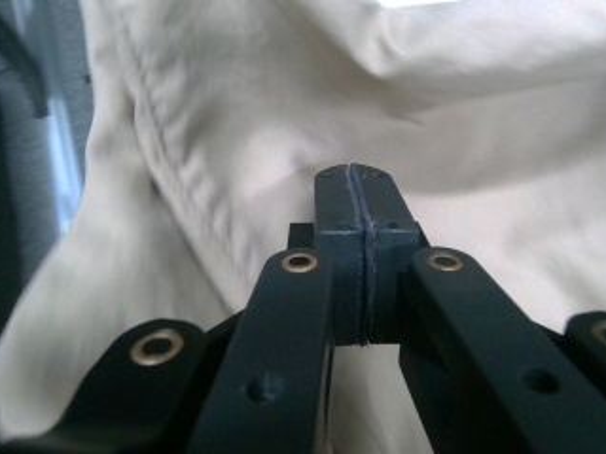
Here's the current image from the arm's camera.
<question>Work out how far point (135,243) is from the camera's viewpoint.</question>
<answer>About 17.9 cm from the camera.</answer>
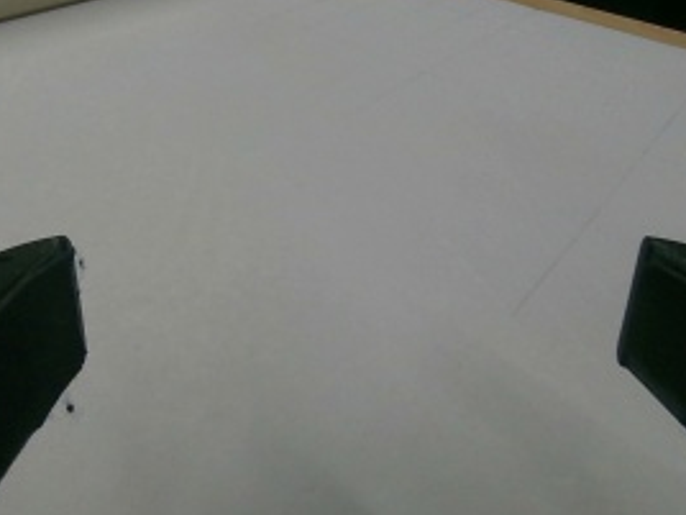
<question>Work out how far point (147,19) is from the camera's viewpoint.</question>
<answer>About 34.8 cm from the camera.</answer>
